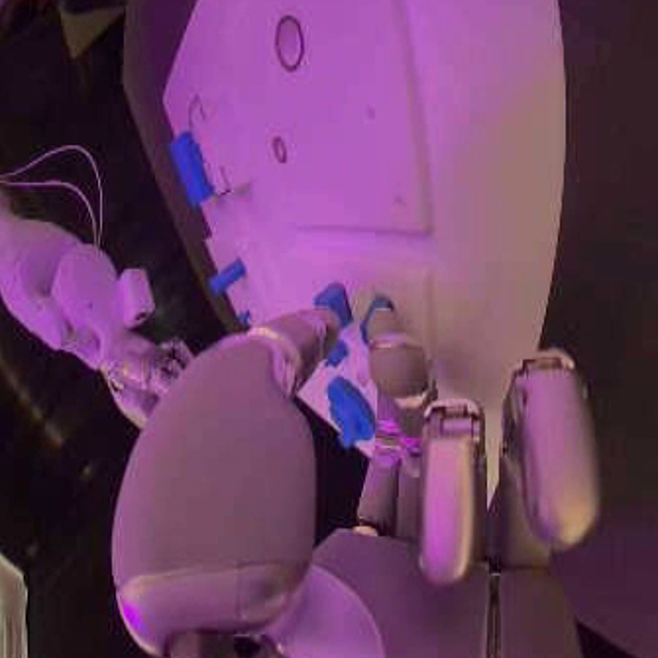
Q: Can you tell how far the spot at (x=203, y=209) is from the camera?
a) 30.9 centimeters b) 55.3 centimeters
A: a
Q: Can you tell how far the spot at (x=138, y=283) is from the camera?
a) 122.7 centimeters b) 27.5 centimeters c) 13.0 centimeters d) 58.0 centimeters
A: b
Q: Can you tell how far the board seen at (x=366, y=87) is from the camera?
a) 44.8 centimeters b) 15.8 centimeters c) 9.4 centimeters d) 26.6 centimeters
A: c
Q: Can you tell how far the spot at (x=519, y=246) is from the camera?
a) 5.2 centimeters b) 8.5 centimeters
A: b
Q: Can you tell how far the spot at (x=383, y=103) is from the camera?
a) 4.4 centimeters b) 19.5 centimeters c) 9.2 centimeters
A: c
